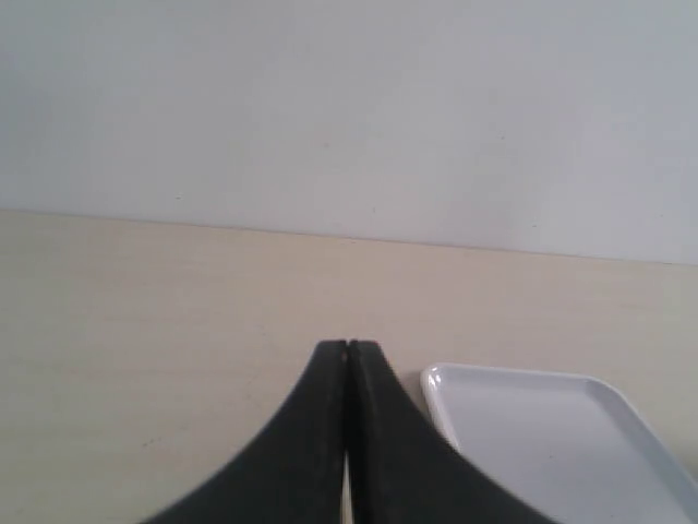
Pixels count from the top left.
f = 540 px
For this photo, is the spot at (509, 498) or the spot at (448, 130) closer to the camera? -> the spot at (509, 498)
which is nearer, the spot at (606, 122) or the spot at (303, 489) -> the spot at (303, 489)
If I'm looking through this camera, how far away is the spot at (501, 198)? -> 0.734 metres
